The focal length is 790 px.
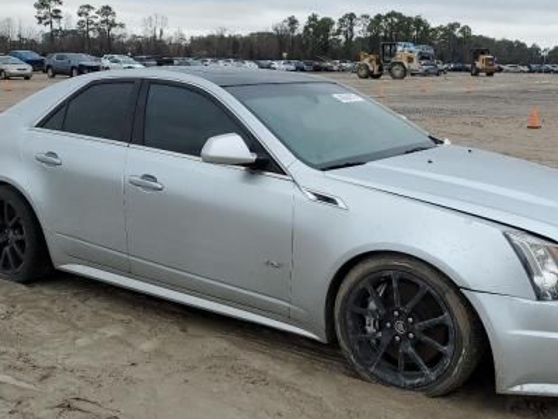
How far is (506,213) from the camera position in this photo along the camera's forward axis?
3.53m

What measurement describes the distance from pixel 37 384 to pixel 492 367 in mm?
2249

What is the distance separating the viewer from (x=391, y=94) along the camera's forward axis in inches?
1287

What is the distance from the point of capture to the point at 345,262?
3.80 metres

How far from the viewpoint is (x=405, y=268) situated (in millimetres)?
3603

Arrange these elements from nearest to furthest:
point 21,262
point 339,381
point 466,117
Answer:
point 339,381
point 21,262
point 466,117

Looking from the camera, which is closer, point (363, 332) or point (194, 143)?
point (363, 332)

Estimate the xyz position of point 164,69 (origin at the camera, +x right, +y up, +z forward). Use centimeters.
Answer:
(-72, 89, 506)

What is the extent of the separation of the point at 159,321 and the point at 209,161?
1.15 meters

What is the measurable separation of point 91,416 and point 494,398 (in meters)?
1.86

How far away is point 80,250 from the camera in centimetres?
504

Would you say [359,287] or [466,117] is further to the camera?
[466,117]

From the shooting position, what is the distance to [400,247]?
3591 mm

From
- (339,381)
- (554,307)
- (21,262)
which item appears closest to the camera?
(554,307)

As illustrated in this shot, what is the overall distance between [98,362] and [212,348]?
0.61 m

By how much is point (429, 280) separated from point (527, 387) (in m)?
0.63

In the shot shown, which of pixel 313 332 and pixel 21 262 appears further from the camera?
pixel 21 262

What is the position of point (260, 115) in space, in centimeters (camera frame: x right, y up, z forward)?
(-10, 52, 440)

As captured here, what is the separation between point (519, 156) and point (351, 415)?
9332 mm

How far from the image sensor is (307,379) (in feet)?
13.0

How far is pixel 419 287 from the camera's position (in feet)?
11.8

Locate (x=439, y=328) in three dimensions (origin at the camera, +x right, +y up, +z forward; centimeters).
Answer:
(74, -55, 359)

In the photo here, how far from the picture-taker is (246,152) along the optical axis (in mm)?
4115
